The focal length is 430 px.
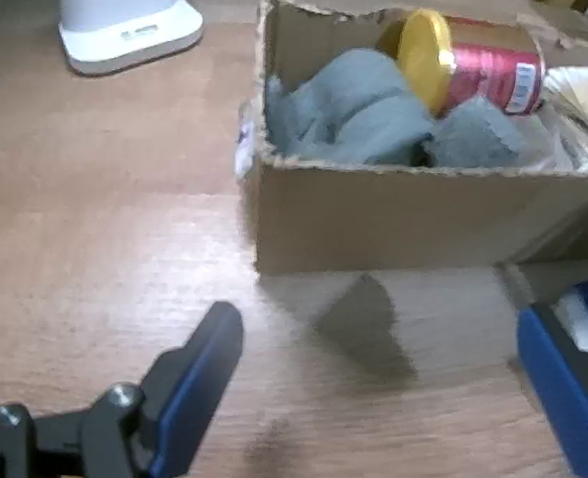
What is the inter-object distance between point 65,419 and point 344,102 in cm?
16.6

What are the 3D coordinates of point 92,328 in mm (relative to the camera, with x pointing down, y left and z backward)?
(37, 83, -159)

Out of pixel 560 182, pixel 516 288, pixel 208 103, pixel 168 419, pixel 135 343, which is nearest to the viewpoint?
pixel 168 419

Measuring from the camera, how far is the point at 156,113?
0.235 metres

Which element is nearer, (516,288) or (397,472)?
(397,472)

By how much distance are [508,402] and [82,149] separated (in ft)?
0.787

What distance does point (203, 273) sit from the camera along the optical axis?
0.587ft

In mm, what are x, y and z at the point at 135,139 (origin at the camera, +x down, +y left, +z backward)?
(-51, 88, -221)

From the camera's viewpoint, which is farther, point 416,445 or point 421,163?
point 421,163

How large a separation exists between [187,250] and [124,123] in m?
0.097

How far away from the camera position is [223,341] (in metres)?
0.105

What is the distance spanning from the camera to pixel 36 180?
0.199 metres

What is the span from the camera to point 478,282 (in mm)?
184

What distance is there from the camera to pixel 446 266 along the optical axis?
0.184 meters

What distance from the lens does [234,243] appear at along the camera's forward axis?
189 mm

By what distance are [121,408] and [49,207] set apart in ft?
0.495

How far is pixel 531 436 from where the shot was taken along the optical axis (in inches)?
5.56

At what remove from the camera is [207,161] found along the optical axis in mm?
216

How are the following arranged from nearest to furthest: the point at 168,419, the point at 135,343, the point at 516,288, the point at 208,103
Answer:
1. the point at 168,419
2. the point at 135,343
3. the point at 516,288
4. the point at 208,103

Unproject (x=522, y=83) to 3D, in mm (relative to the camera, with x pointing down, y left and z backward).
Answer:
(-74, -108, -177)

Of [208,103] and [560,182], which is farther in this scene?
[208,103]

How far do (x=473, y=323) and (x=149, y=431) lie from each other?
14.3 cm

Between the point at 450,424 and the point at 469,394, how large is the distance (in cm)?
1.6
